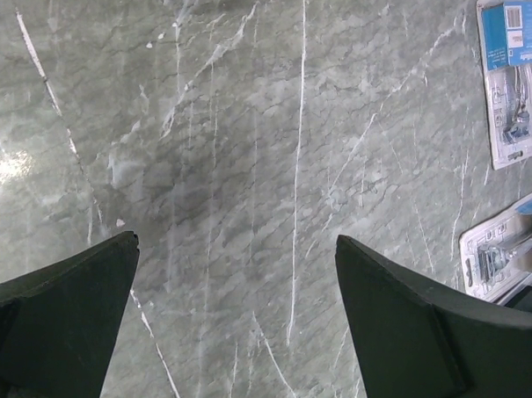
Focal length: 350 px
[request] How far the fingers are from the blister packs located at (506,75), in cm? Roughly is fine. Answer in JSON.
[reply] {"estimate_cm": 45}
